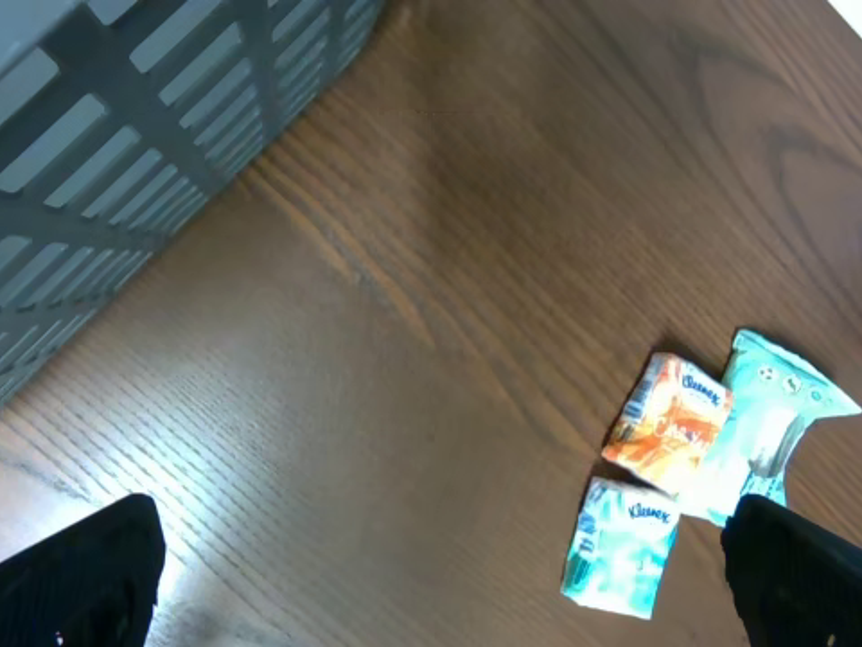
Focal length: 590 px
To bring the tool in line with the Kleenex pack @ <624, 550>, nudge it right.
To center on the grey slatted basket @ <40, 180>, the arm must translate left.
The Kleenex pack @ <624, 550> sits three hundred thirty-nine millimetres from the camera.
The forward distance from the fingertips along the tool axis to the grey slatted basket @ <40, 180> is fifty-six millimetres.
